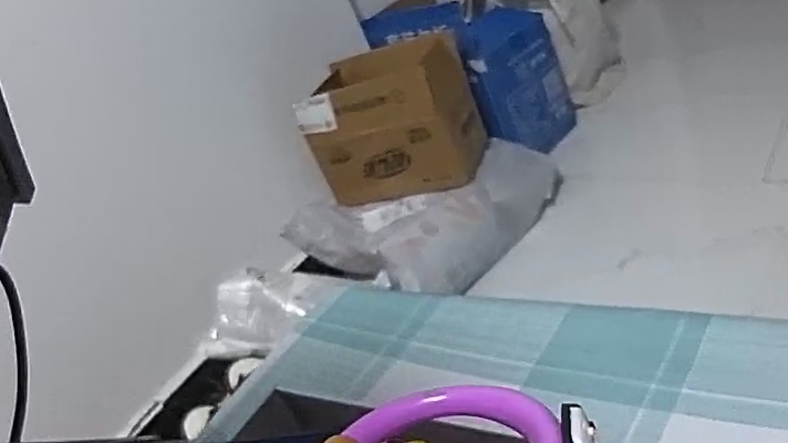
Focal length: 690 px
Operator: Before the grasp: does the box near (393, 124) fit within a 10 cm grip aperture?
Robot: No
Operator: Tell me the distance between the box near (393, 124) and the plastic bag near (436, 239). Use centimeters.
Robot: Approximately 20.4 cm
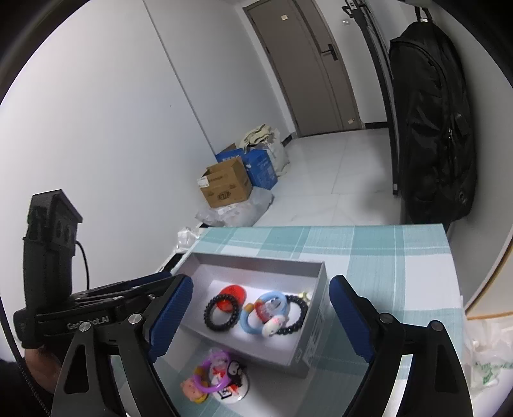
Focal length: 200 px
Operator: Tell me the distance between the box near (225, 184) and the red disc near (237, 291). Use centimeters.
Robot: Approximately 92.4 cm
